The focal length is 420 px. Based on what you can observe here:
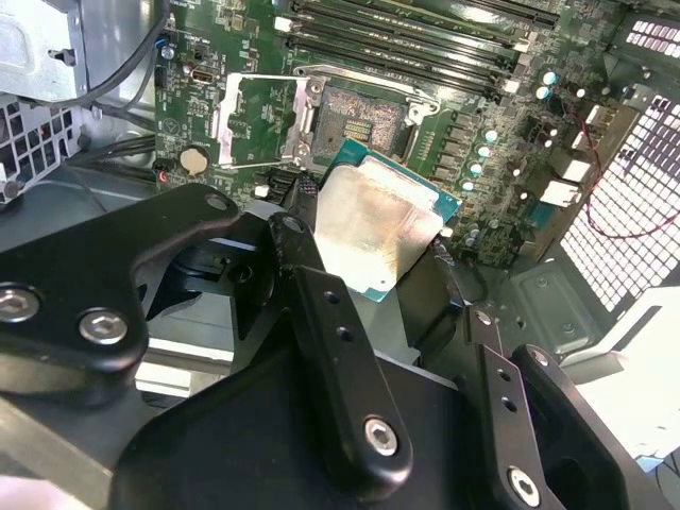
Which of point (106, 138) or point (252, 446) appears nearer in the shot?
point (252, 446)

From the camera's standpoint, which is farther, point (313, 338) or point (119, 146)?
point (119, 146)

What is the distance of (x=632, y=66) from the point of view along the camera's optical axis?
25.7 cm

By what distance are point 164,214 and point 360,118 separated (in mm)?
228

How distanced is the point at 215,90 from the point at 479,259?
0.821 ft

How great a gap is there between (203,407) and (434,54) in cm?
26.9

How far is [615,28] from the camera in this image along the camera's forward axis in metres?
0.260

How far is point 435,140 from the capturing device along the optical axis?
305 millimetres

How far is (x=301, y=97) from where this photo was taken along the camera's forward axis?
0.924 ft

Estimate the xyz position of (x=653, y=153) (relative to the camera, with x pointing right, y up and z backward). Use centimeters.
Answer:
(18.3, 5.8, -24.1)

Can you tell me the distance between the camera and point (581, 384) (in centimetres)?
23.6

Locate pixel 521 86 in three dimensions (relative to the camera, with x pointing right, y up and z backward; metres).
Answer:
(0.123, 0.112, -0.281)

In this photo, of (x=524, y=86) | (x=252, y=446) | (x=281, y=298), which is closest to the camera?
(x=252, y=446)

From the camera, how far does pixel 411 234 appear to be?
0.142m

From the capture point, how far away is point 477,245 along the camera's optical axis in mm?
358

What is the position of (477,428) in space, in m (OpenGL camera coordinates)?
(0.026, -0.032, -0.077)

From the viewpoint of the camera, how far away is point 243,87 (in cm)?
28.7

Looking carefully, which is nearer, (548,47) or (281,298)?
(281,298)

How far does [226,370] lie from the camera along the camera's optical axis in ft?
0.755

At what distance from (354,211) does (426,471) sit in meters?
0.085

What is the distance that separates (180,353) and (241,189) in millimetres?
150

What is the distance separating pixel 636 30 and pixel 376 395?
28.7 cm

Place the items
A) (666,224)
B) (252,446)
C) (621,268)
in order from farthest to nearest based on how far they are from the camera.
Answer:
(621,268) > (666,224) > (252,446)
